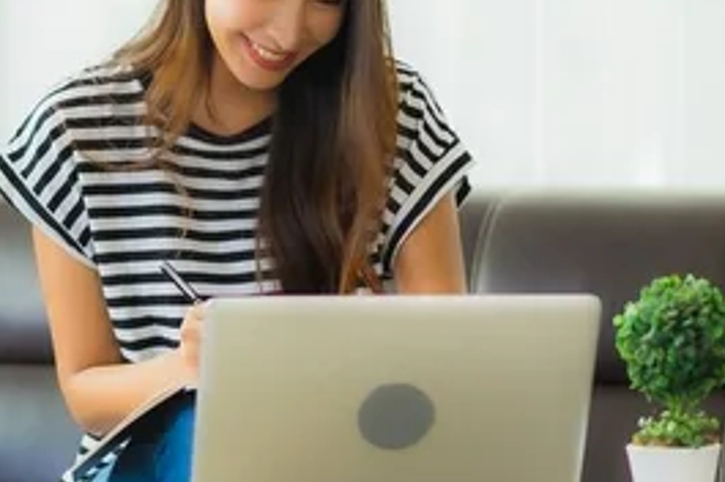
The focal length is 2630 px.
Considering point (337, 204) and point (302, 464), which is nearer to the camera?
point (302, 464)

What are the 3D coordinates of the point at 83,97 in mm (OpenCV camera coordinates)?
(-280, -144, 2623)

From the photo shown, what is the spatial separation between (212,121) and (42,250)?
214 mm

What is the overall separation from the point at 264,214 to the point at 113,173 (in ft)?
0.51

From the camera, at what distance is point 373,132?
2.57 m

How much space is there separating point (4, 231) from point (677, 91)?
947mm

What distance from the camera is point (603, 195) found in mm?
3331

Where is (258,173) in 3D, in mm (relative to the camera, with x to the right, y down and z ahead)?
(-104, -67, 2623)

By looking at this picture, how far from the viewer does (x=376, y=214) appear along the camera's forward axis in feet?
8.50

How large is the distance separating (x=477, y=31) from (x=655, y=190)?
506mm

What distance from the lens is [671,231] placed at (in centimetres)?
326

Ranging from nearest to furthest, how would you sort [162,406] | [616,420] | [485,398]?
[485,398] < [162,406] < [616,420]

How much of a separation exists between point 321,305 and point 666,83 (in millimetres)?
1759

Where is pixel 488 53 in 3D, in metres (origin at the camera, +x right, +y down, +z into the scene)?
(0.18, -0.27, 3.74)

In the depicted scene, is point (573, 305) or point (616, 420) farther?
point (616, 420)

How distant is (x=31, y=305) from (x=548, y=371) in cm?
157

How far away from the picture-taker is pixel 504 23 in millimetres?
3734

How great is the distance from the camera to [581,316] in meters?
2.05

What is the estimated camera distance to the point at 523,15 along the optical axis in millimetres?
3725

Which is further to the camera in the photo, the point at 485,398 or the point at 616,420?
the point at 616,420

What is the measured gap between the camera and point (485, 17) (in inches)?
147

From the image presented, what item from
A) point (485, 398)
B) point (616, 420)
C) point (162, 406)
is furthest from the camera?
point (616, 420)

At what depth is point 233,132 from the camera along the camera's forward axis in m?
2.65
